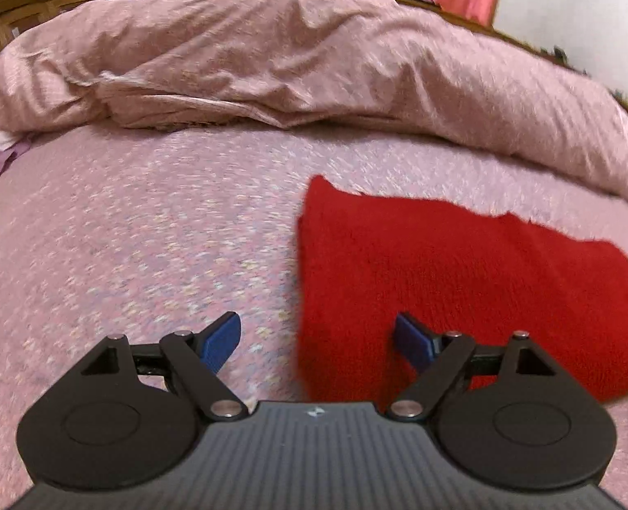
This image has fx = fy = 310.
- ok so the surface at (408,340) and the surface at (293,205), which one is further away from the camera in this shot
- the surface at (293,205)
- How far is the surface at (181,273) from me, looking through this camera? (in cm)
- approx. 22.5 cm
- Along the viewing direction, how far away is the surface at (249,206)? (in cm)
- approx. 29.0 cm
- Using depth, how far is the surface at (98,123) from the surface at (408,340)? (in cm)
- approx. 57.1 cm
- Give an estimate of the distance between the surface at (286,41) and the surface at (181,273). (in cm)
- approx. 36.0 cm
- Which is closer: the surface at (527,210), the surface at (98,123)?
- the surface at (527,210)
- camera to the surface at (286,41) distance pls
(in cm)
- approx. 36.5 cm
